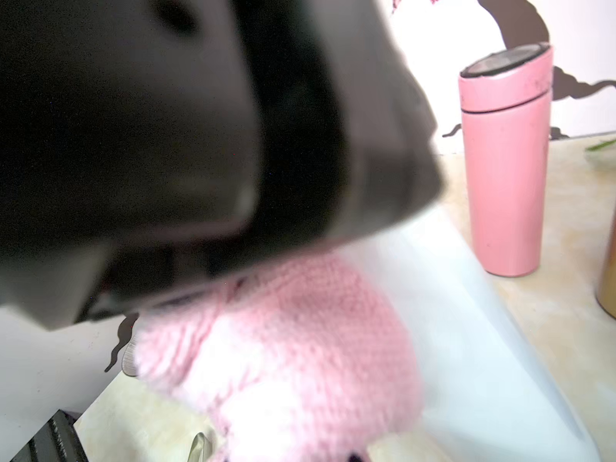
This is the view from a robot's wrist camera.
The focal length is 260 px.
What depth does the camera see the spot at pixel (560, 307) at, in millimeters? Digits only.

280

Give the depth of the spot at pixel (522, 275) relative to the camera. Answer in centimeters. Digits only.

31.6

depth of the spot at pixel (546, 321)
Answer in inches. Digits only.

10.8

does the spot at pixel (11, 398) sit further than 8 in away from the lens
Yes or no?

yes

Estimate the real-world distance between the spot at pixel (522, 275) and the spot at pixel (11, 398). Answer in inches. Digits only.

29.3

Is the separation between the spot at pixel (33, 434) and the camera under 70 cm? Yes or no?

yes

